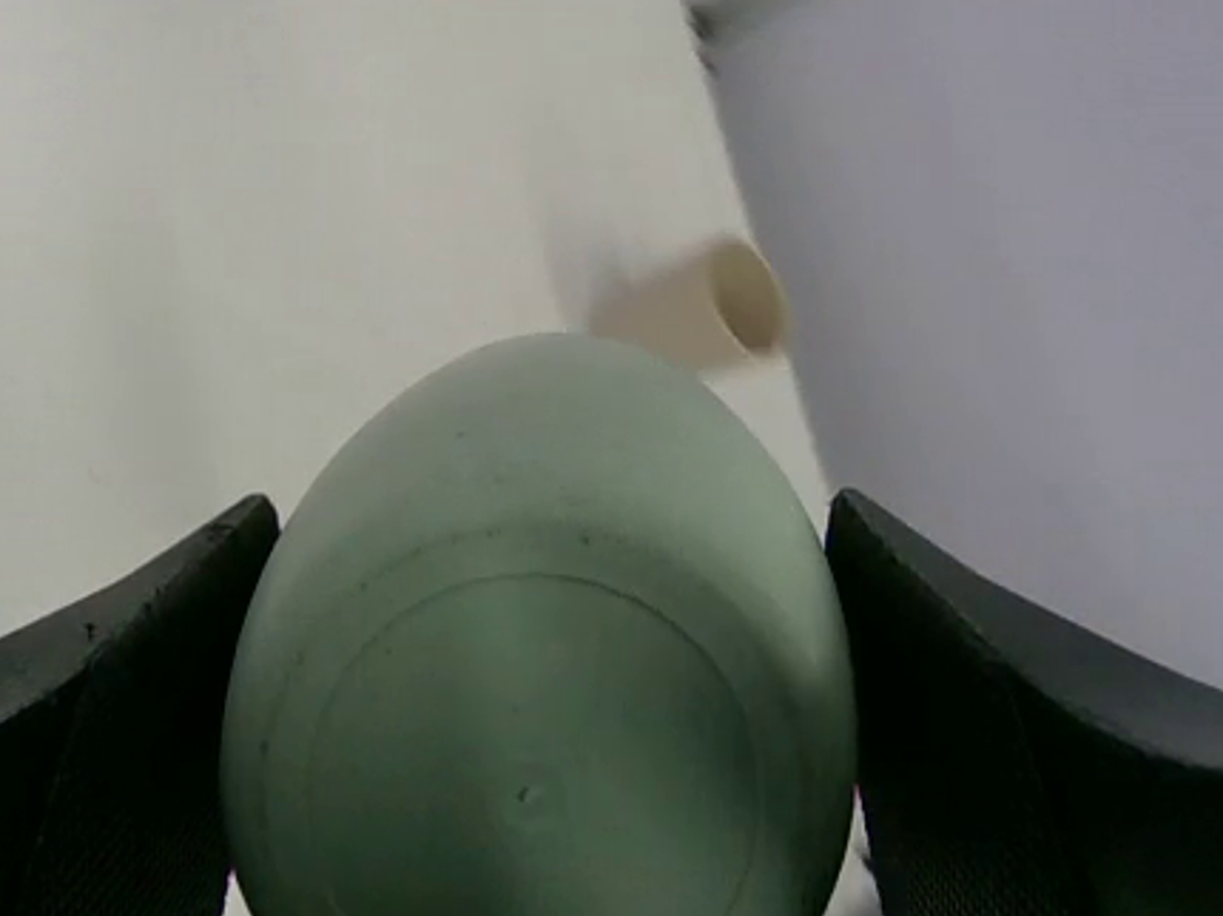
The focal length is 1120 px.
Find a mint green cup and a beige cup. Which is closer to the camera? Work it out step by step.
Mint green cup: pixel (538, 741), depth ≈ 9.1 cm
Beige cup: pixel (709, 311), depth ≈ 63.0 cm
Compare the depths: 9.1 < 63.0
Closer: mint green cup
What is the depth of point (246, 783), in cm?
9.4
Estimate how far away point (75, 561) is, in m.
0.440
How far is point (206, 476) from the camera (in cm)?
49.1
